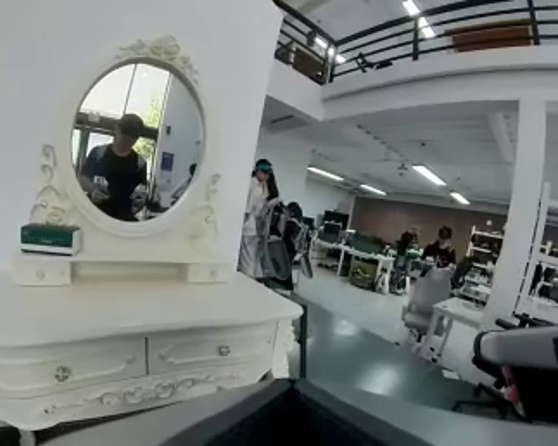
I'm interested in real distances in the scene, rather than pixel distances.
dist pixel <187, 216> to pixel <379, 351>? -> Approximately 2.05 m.
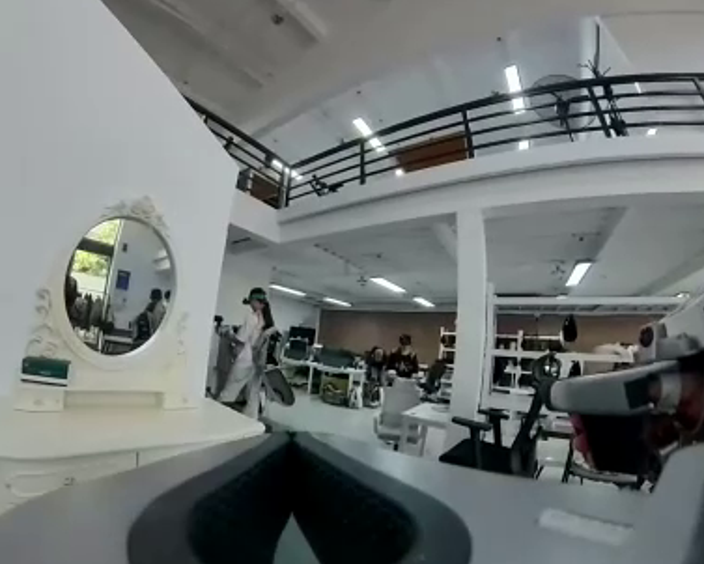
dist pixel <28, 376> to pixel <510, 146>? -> Approximately 4.10 m.
